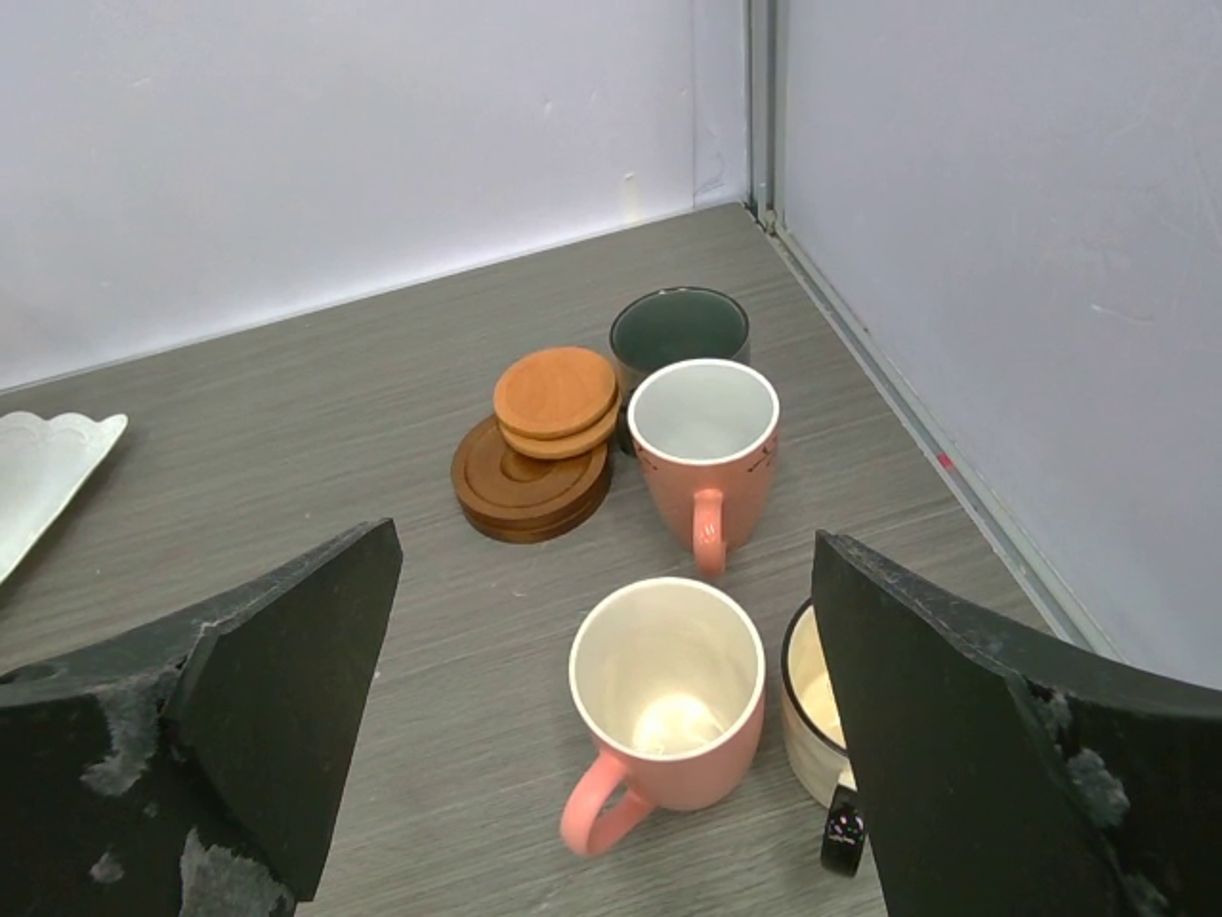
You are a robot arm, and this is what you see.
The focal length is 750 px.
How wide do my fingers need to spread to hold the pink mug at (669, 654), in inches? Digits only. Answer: 3.0
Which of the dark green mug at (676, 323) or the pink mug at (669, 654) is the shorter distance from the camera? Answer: pink mug
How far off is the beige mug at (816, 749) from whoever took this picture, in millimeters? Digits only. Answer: 318
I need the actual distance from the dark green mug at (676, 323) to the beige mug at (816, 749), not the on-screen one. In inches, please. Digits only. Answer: 11.5
